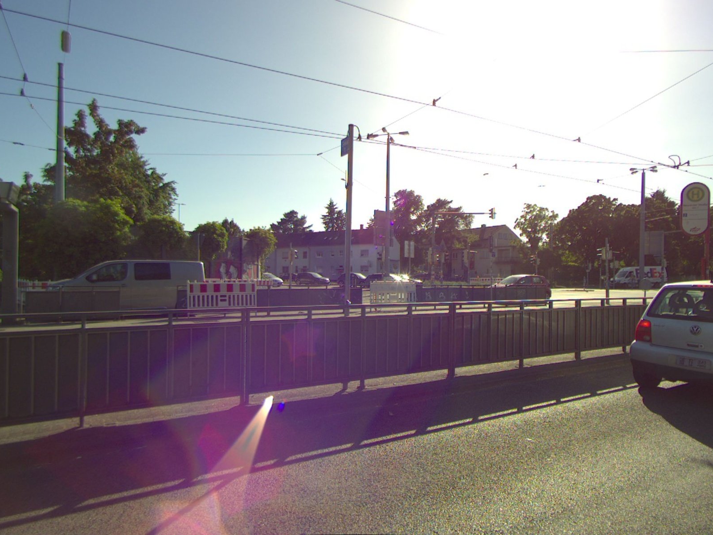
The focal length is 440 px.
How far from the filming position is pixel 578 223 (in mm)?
67468

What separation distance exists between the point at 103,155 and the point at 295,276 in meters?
26.4

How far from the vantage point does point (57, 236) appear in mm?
19101

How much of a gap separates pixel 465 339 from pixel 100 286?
1212 centimetres

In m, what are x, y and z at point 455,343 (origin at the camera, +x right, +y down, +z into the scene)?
(1.34, 0.99, 5.94)

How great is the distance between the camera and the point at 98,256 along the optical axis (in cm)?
2030

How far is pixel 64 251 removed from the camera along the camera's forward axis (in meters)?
19.5

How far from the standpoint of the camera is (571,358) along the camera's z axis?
23.3 ft

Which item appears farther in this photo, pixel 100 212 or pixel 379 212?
pixel 379 212

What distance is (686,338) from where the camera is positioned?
5.32 m

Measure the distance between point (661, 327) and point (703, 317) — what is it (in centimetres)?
48

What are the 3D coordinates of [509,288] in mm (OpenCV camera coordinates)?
(7095, 940, 20380)

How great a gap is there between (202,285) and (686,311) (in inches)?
467

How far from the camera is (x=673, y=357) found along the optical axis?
534 centimetres

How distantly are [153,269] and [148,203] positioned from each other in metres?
35.1

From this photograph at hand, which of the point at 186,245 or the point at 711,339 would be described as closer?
the point at 711,339

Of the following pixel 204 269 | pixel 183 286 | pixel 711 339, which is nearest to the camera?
pixel 711 339

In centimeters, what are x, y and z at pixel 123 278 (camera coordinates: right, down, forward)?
(-749, 35, 1410)

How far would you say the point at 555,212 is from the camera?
7380 centimetres

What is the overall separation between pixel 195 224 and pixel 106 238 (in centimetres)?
484

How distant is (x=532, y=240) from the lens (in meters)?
72.8

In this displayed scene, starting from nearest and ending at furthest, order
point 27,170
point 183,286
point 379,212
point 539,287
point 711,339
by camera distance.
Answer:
point 711,339
point 183,286
point 539,287
point 27,170
point 379,212

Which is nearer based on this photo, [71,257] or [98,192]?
[71,257]
